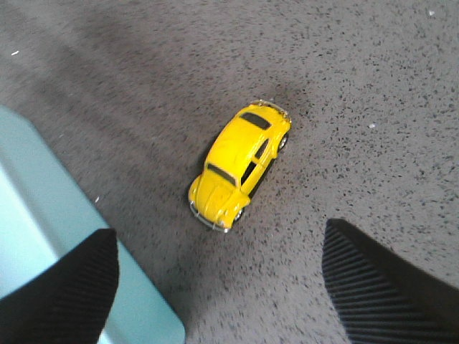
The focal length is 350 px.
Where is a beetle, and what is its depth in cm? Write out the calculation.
Location: (240, 163)
Edge pixels: (211, 147), (262, 178)
Apparent span = √((262 − 211)² + (178 − 147)²) = 60 px
Actual span ≈ 4.8 cm
Distance = focal length × actual span / apparent span = 350 × 4.8 / 60 = 28.0 cm
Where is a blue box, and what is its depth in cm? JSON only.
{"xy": [43, 229], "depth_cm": 23.3}
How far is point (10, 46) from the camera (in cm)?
44.7
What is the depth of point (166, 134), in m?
0.338
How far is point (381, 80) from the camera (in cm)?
28.6
